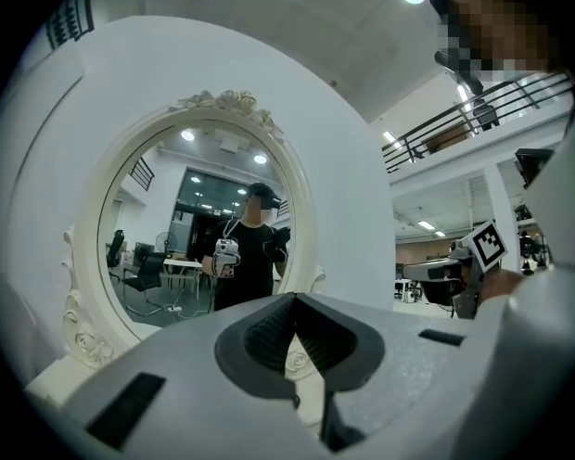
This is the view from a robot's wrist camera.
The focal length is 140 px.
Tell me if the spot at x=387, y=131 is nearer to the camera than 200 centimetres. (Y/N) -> N
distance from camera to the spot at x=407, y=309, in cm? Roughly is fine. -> 315 centimetres
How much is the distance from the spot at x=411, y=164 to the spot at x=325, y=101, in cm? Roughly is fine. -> 266 centimetres
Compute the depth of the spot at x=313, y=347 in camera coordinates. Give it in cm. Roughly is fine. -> 8 centimetres
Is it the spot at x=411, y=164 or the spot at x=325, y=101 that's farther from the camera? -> the spot at x=411, y=164
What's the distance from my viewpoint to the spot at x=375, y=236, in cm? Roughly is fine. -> 53 centimetres
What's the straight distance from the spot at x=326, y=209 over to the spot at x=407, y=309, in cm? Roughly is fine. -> 514 centimetres
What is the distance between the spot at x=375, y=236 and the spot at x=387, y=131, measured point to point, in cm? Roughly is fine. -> 588 centimetres
